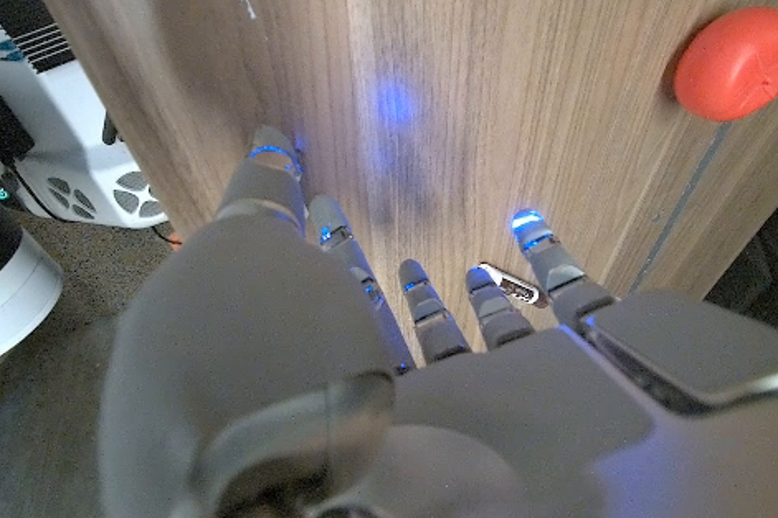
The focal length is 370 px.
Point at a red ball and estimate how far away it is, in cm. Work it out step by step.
Location: (740, 61)
Edges: (703, 26), (774, 97)
Apparent size = √((774 − 703)² + (97 − 26)²) = 100 px
True size ≈ 6.4 cm
Depth = focal length × true size ÷ apparent size = 370 × 6.4 ÷ 100 = 23.7 cm
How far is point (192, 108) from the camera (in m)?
0.162
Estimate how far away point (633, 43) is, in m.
0.241
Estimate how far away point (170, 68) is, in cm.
15.0
